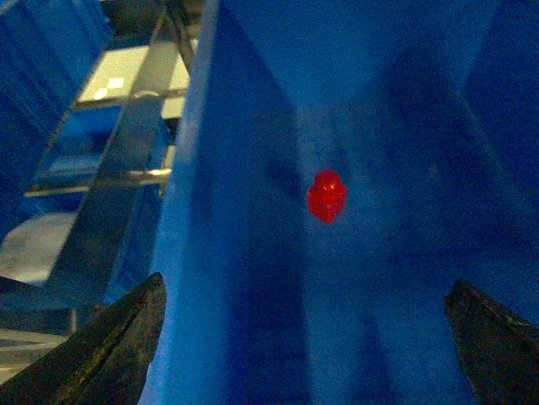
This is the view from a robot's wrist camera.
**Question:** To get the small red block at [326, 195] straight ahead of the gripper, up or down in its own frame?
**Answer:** down

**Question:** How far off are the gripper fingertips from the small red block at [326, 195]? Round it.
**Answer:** 26 centimetres

